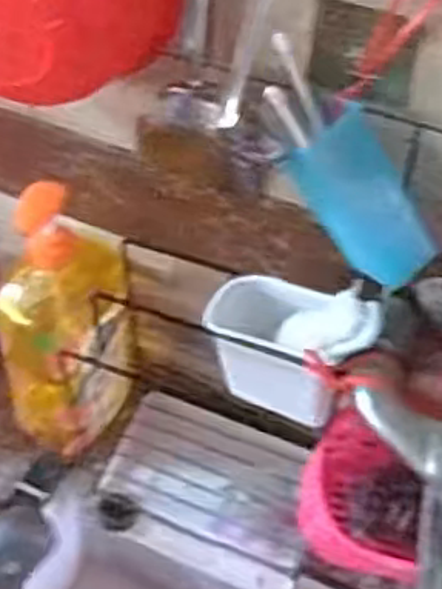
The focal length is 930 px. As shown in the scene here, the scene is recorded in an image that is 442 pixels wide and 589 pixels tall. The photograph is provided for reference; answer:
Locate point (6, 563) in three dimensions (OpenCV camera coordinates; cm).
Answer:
(-9.8, 12.2, 43.4)

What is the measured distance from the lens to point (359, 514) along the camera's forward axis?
31.90 inches

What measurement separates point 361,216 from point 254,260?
0.552ft

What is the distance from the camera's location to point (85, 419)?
867 mm

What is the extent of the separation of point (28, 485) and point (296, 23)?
53.9 cm

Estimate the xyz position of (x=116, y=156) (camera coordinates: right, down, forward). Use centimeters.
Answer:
(-8.3, -11.0, 73.4)

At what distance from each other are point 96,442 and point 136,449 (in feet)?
0.16

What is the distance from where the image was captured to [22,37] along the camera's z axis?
0.55 meters

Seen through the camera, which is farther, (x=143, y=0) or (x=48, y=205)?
(x=48, y=205)

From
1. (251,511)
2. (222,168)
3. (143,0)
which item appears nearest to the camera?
(143,0)

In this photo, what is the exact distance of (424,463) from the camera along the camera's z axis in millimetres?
620

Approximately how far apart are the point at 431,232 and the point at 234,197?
16.1 cm

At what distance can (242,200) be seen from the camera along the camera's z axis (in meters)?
0.72

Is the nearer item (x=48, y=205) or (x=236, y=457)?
(x=48, y=205)

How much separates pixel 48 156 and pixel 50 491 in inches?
13.41

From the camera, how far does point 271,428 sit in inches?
34.41

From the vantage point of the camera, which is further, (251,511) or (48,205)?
(251,511)

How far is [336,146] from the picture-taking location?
0.58 meters

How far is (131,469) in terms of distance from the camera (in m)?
0.89

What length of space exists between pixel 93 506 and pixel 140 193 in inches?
12.22

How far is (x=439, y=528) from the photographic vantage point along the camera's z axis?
0.63 m

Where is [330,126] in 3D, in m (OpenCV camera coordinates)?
(0.067, -0.104, 0.575)

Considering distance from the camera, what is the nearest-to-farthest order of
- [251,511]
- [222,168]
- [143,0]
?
[143,0] < [222,168] < [251,511]
